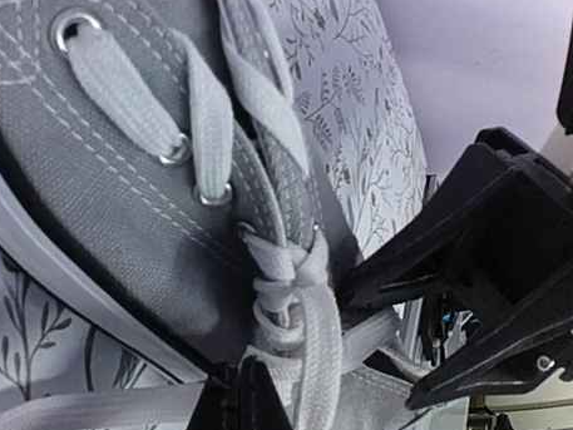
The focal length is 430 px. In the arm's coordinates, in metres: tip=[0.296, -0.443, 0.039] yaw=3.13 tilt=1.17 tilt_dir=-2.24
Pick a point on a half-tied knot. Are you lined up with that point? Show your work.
Half-tied knot: at (286, 275)
Where the gripper would land if lowered vertically: (239, 378)
Offset right in the image ≈ -0.001 m
Offset up in the image ≈ 0.025 m
Image right, in the arm's axes = (cos(yaw), sin(yaw)) = (cos(3.13), sin(3.13)) = (-1.000, 0.012)
Image up, in the arm's axes = (-sin(yaw), cos(yaw)) = (-0.012, -1.000)
Move = offset right × image right + offset up × image up = -0.001 × (-1.000, 0.012) + 0.025 × (-0.012, -1.000) = (0.001, -0.025) m
Target = tip + move = (0.296, -0.443) + (0.001, -0.025) = (0.297, -0.468) m
Length of the move = √(0.001² + (-0.025)²) = 0.025 m
Lined up (within 0.02 m)? 0.025 ≥ 0.02, so no
